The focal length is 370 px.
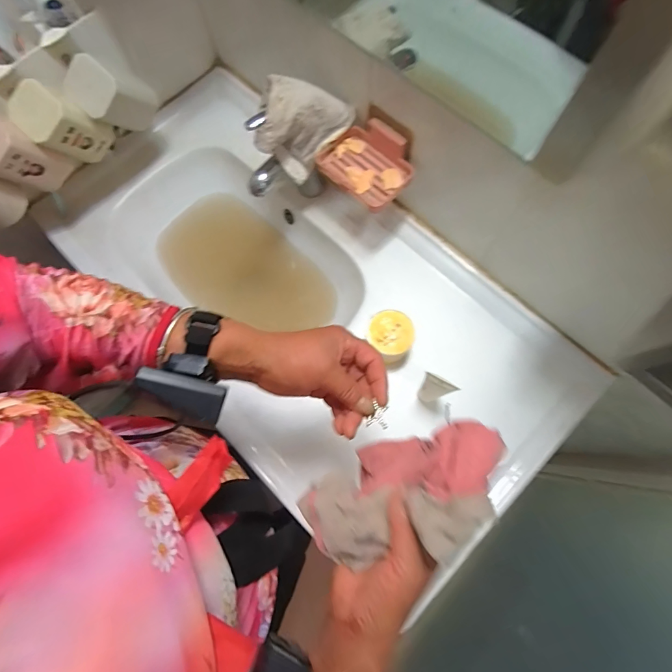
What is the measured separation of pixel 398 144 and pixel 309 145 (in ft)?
0.42

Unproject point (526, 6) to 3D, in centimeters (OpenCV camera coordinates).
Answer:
(72.5, -125.7, 142.1)

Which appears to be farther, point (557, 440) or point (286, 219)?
point (286, 219)

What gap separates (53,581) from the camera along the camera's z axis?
17.0 cm

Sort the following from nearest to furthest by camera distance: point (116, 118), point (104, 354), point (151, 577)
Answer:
point (151, 577) < point (104, 354) < point (116, 118)

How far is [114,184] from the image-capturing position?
2.319ft

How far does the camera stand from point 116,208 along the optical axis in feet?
2.22

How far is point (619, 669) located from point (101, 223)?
1.08 meters

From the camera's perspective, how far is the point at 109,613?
0.18 metres

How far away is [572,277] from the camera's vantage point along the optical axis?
0.49 metres

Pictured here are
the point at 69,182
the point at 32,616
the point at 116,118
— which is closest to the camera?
the point at 32,616

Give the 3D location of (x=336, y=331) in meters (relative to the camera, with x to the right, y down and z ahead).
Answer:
(0.000, -0.004, 0.335)

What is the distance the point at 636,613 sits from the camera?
1.924 feet

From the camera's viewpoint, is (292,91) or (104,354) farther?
(292,91)

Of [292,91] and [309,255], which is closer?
[292,91]

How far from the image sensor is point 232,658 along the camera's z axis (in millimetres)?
243

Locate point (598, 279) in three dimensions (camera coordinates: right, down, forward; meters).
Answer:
(0.327, -0.071, 0.464)

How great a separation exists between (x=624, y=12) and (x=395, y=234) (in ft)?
1.29

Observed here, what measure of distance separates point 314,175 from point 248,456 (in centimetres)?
48.1

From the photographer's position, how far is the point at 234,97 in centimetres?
72.0

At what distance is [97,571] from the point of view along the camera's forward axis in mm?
185

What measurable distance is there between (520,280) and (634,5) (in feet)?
1.14

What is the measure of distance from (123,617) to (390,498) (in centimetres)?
17.7
